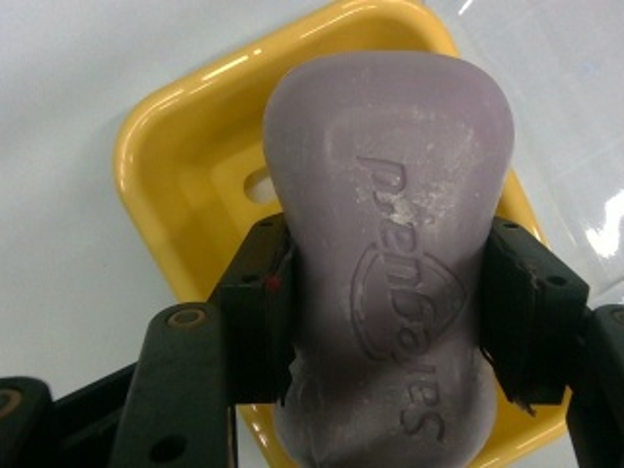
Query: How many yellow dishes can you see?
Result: Just one
Query: What's the camera's distance to the yellow soap dish located at (174,164)? Answer in cm. Round it. Answer in JSON.
Result: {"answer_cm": 12}
Query: which one closer to camera, point (564,252) or point (396,426)? Answer in JSON.
Result: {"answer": "point (396,426)"}
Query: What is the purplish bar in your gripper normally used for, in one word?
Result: Washing
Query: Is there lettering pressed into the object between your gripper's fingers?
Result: Yes, there is
Query: Of point (149,162) and point (43,221), which one is farther from the camera? Answer in JSON.
Result: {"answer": "point (43,221)"}
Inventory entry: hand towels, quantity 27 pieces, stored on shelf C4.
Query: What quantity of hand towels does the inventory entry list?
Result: The entry lists 27 pieces.
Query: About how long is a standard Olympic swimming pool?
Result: A standard Olympic swimming pool is 50 metres long.
Query: Between point (0,223) and point (511,229), which is at greater depth? Answer in JSON.
Result: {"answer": "point (0,223)"}
